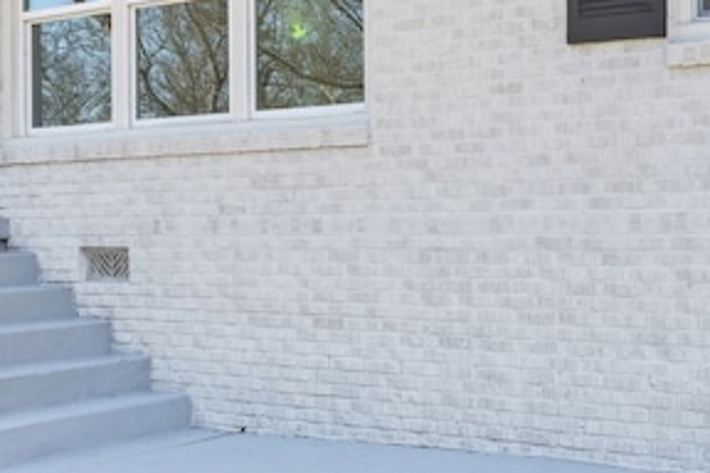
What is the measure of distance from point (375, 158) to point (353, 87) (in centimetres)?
53

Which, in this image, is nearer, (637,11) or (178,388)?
(637,11)

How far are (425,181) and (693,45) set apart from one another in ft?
4.80

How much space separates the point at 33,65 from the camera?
7229mm

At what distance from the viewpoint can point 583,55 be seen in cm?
508

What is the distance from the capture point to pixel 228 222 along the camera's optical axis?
610cm

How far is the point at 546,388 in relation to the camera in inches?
202

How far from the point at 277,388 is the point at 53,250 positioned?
184cm

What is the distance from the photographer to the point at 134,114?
22.2 ft

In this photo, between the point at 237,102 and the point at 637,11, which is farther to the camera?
the point at 237,102

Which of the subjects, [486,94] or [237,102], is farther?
[237,102]

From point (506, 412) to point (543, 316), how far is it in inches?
20.1

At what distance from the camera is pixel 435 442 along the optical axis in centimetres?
543

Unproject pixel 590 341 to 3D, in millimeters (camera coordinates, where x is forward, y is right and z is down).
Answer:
(5037, 1102, 490)

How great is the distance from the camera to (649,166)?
16.1ft

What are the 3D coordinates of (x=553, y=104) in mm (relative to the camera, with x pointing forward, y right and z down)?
(5145, 946, -627)

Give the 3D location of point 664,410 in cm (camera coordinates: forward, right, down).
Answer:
(487, 140, 79)

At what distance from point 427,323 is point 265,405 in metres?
1.12

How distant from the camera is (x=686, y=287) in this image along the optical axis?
4.82 metres

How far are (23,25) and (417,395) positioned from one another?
3.76 metres

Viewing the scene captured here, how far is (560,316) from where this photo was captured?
5110 millimetres
